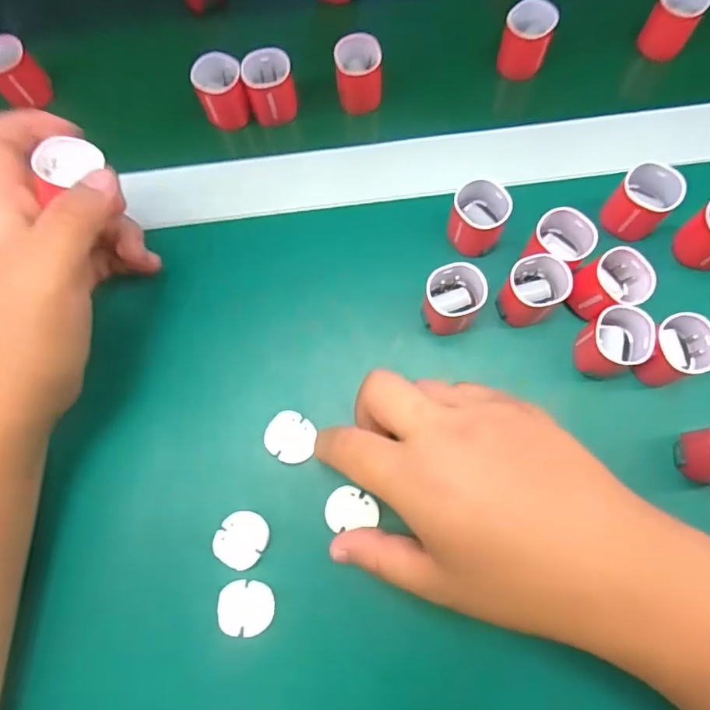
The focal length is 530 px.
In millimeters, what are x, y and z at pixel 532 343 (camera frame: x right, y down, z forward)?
(100, -6, 298)

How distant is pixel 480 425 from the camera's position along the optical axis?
0.224m

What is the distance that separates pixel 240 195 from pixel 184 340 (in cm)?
9.7

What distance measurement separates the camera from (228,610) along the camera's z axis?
0.265 m

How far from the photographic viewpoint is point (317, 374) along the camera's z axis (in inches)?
11.99

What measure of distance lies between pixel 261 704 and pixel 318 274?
0.235 meters

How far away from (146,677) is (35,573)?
0.078m

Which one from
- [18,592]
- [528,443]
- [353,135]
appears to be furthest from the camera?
[353,135]

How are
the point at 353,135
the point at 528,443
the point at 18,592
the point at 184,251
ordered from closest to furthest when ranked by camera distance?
the point at 528,443 < the point at 18,592 < the point at 184,251 < the point at 353,135

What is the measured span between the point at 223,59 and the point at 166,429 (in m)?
0.235

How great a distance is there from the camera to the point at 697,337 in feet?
0.886

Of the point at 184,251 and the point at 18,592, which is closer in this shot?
the point at 18,592

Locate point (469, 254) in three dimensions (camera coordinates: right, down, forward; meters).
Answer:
(0.067, -0.058, 0.310)

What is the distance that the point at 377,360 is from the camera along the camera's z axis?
0.303m

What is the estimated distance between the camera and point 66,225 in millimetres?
220

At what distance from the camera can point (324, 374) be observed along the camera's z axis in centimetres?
30.4

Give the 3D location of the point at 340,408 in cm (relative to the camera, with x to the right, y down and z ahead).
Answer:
(-0.8, 3.0, 29.4)

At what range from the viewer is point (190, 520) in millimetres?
292

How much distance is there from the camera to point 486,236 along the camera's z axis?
1.001 ft

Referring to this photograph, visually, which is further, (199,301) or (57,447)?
(199,301)

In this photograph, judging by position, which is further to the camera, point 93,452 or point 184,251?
point 184,251

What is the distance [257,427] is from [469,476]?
0.436 feet

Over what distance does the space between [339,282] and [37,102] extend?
0.249m
